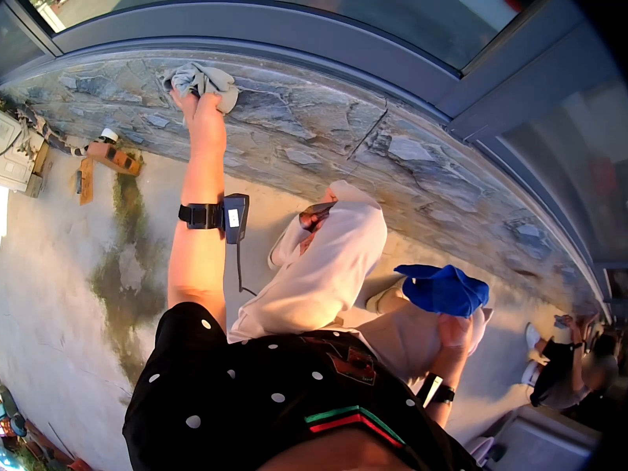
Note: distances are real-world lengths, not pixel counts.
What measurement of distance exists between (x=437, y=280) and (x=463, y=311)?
0.081 m

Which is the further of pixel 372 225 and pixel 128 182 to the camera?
pixel 128 182

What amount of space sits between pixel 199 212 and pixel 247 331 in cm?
24.8

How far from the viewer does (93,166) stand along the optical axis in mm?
712

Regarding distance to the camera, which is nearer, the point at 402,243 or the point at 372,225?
the point at 372,225

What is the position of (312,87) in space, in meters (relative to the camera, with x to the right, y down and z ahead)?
(0.002, -0.200, 0.284)

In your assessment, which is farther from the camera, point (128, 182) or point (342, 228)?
point (128, 182)

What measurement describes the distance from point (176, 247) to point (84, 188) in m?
0.954

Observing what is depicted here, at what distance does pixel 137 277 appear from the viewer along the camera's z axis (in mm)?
750

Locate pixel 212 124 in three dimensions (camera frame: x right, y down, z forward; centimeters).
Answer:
(-12.9, -14.7, 27.3)

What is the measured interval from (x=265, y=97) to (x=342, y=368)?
0.401 metres

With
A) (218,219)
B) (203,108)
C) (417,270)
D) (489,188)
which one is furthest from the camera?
(417,270)

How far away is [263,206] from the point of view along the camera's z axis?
0.849 meters

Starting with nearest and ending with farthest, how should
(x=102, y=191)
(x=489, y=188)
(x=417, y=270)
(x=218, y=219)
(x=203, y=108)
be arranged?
(x=203, y=108), (x=218, y=219), (x=489, y=188), (x=417, y=270), (x=102, y=191)

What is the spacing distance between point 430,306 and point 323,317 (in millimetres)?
213

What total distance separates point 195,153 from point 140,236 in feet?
2.331

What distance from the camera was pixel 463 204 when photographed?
46.7 centimetres

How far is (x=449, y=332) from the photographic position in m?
0.430

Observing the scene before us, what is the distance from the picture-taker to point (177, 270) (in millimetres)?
301

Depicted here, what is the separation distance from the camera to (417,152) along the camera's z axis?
0.357m

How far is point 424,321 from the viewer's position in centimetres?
52.1

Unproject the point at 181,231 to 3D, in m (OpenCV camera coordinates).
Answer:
(-0.185, -0.006, 0.302)

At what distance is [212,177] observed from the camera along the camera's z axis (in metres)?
0.307
